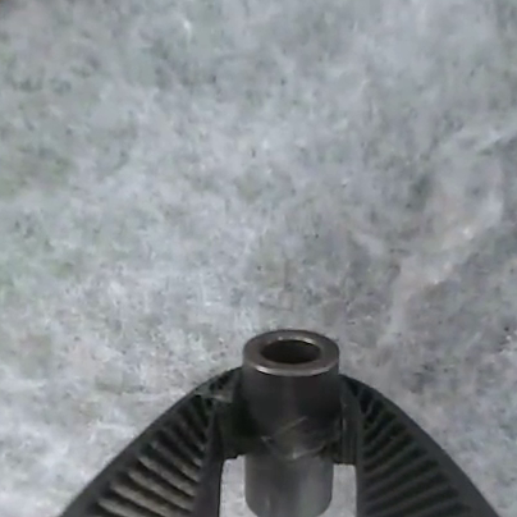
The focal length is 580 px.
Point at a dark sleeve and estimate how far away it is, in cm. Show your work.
Location: (289, 417)
Edges: (233, 423), (340, 431)
Apparent span = √((340 - 233)² + (431 - 423)²) = 107 px
Real span ≈ 2.1 cm
Distance from the camera = focal length · real span / apparent span = 580 · 2.1 / 107 = 11.4 cm
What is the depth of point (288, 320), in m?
0.135
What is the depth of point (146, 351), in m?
0.136
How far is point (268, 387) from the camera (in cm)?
10.8
